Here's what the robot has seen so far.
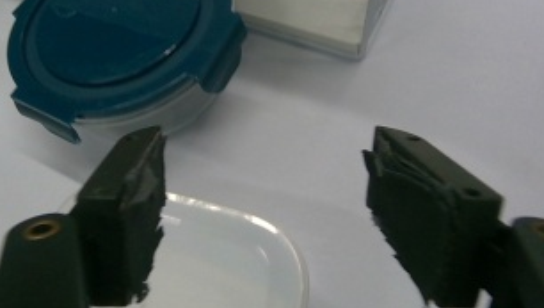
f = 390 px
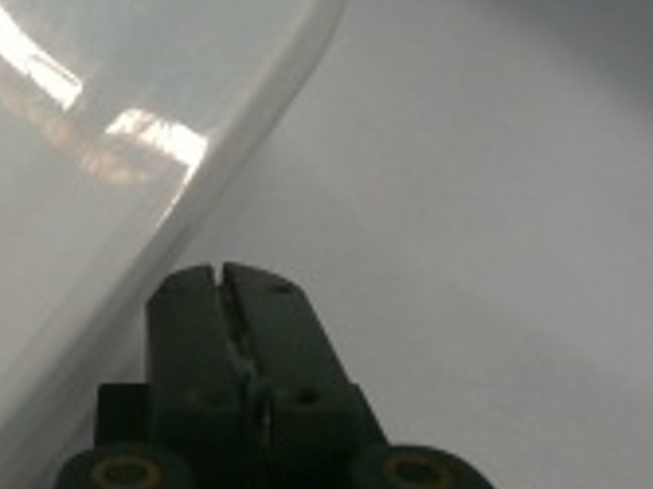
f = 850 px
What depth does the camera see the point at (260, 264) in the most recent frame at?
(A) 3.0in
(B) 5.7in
(B)
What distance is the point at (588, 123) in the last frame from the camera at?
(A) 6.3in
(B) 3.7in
(A)
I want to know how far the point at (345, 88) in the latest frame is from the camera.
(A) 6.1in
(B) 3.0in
(A)
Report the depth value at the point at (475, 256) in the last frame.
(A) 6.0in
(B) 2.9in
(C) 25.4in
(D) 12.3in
(A)
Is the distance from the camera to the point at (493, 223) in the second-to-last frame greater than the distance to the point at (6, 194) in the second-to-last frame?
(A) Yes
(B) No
(B)
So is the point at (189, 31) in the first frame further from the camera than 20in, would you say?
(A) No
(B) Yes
(A)
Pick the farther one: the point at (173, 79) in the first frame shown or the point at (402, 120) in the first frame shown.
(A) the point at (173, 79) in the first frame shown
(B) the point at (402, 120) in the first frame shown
(B)
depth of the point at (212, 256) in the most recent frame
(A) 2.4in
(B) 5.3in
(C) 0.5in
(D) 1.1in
(B)
